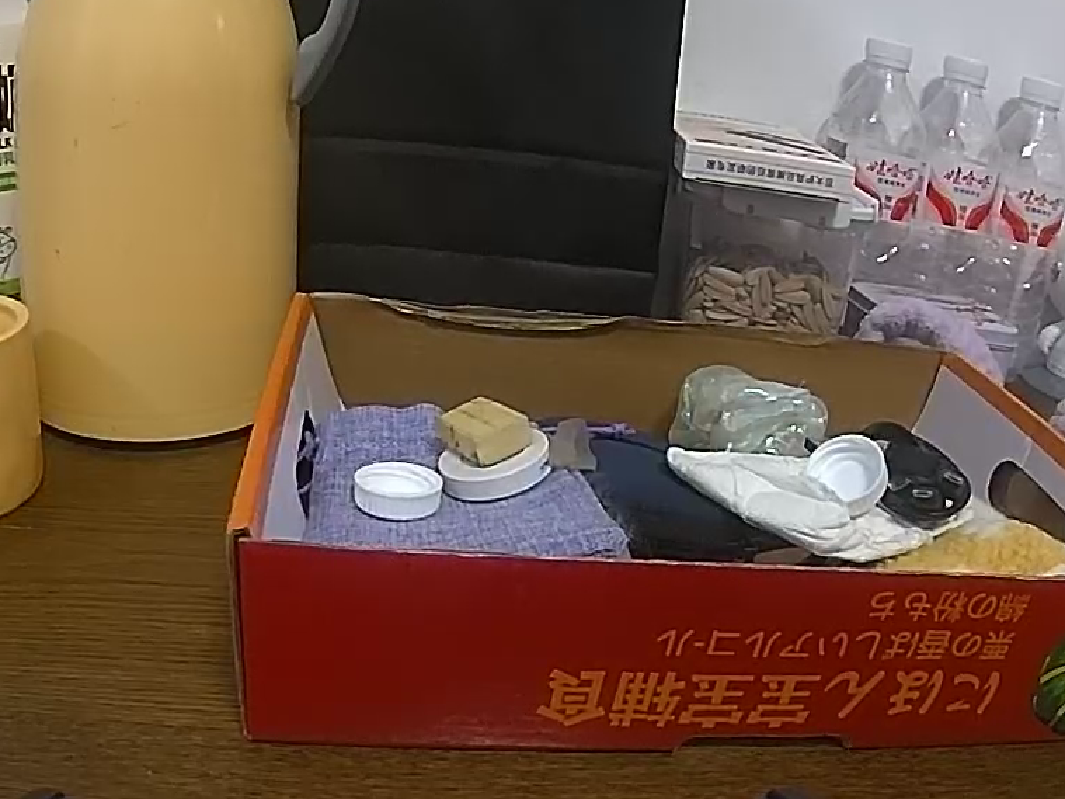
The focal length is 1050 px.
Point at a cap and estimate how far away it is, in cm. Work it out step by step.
Pixel: (400, 489)
Edges: (350, 491), (442, 491)
Span in pixels = 442 - 350 = 92 px
True span ≈ 3.1 cm
Depth = focal length * true span / span in pixels = 1050 * 3.1 / 92 = 35.4 cm
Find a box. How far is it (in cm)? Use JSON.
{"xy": [720, 643], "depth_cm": 28.6}
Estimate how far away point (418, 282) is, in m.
0.60
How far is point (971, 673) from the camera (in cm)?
29.7
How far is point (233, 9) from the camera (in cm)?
40.8
